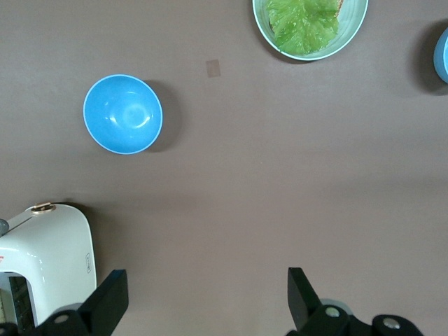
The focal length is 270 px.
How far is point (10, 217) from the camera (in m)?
0.56
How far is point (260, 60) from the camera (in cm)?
49.7
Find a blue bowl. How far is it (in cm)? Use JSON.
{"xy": [123, 117], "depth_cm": 50.4}
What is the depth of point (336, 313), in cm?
10.1
